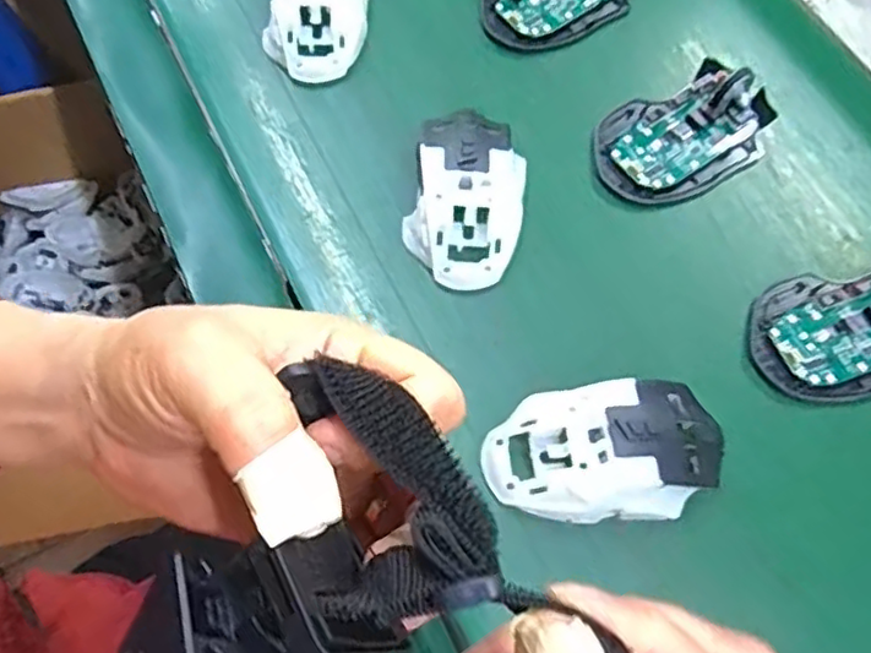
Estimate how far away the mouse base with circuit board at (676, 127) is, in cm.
45.1
